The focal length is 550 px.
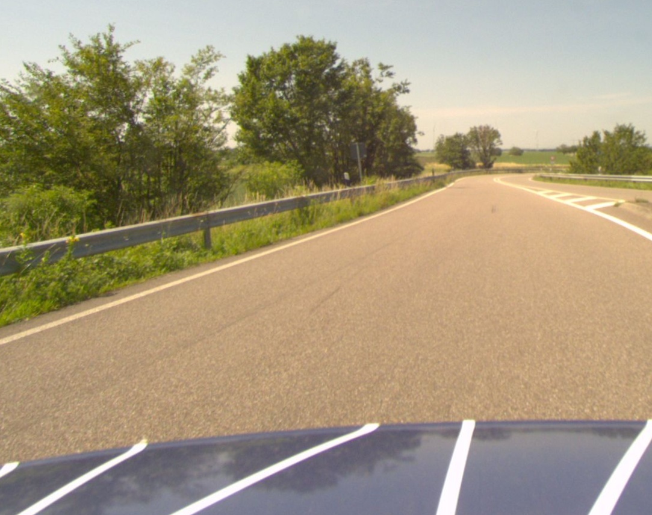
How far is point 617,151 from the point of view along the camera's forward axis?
4125cm

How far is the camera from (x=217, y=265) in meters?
10.1

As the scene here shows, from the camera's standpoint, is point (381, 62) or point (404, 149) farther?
point (404, 149)

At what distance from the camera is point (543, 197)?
68.1 ft

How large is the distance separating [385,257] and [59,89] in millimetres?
10247

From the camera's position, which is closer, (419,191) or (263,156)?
(419,191)

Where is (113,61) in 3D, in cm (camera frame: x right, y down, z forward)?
(-496, -475, 1432)

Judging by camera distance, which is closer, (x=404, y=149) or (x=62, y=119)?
(x=62, y=119)

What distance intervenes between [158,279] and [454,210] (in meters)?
9.64

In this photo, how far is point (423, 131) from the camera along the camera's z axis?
49.4 m

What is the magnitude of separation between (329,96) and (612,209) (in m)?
20.6

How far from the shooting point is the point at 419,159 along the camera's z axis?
173 feet

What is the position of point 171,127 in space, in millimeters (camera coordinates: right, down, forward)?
(-4178, -3723, 16713)

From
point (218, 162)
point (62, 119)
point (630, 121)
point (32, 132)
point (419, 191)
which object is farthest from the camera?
point (630, 121)

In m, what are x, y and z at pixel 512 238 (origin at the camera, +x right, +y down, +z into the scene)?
(3.47, -0.26, 9.90)

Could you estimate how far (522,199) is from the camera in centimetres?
2014

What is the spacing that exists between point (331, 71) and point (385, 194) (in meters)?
11.8

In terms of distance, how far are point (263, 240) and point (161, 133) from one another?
7151 mm

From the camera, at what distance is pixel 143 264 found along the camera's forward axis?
33.8 ft

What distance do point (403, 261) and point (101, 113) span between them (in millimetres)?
12326

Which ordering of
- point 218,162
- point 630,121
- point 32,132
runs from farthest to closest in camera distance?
1. point 630,121
2. point 218,162
3. point 32,132

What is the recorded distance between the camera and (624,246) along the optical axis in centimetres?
826

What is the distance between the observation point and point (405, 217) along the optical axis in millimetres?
15662
